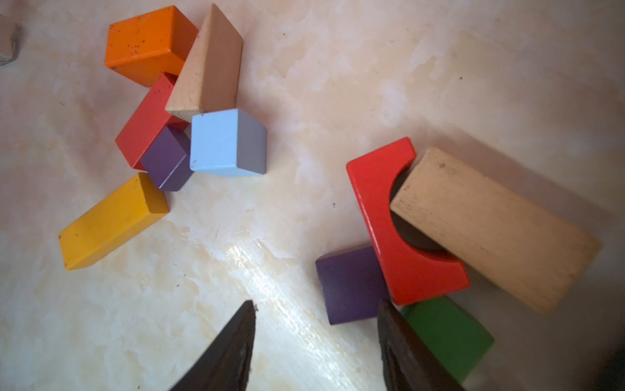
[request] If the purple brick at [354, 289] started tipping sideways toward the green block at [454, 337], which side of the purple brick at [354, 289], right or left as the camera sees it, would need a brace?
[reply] right
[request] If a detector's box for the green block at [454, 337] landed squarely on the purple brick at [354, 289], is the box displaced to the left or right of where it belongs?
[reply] left
